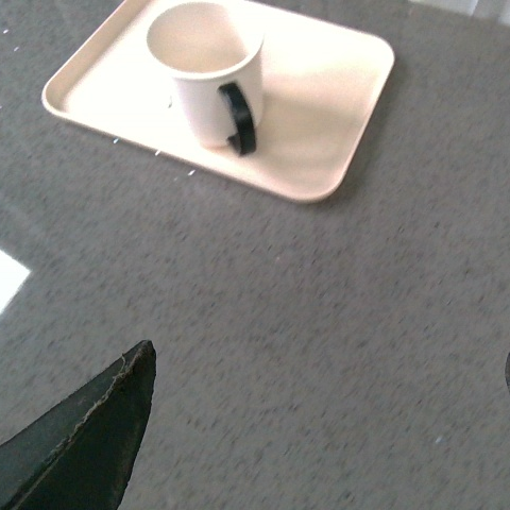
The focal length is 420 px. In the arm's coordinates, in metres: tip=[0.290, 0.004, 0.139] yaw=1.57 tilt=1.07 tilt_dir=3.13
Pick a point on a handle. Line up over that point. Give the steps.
Handle: at (243, 140)
Going straight down, the gripper lands at: (297, 456)
Error right in the picture: about -0.049 m
Error up in the picture: about 0.223 m
Picture right, in the arm's axes = (cos(yaw), sin(yaw)) = (cos(1.57), sin(1.57)) = (0.001, 1.000)
Picture up, in the arm's axes = (-sin(yaw), cos(yaw)) = (-1.000, 0.001)
Move = error right * picture right + error up * picture up = -0.049 * (0.001, 1.000) + 0.223 * (-1.000, 0.001) = (-0.223, -0.049) m
Target = tip + move = (0.290, 0.004) + (-0.223, -0.049) = (0.067, -0.045) m
Length of the move = sqrt((-0.223)^2 + (-0.049)^2) = 0.228 m
Lined up to begin with (within 0.02 m)? 0.228 >= 0.02, so no
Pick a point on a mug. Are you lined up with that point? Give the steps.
Mug: at (205, 43)
Going straight down, the gripper lands at: (297, 456)
Error right in the picture: about -0.088 m
Error up in the picture: about 0.318 m
Picture right, in the arm's axes = (cos(yaw), sin(yaw)) = (cos(1.57), sin(1.57)) = (0.001, 1.000)
Picture up, in the arm's axes = (-sin(yaw), cos(yaw)) = (-1.000, 0.001)
Move = error right * picture right + error up * picture up = -0.088 * (0.001, 1.000) + 0.318 * (-1.000, 0.001) = (-0.318, -0.088) m
Target = tip + move = (0.290, 0.004) + (-0.318, -0.088) = (-0.028, -0.084) m
Length of the move = sqrt((-0.318)^2 + (-0.088)^2) = 0.330 m
Lined up (within 0.02 m)? 0.330 >= 0.02, so no
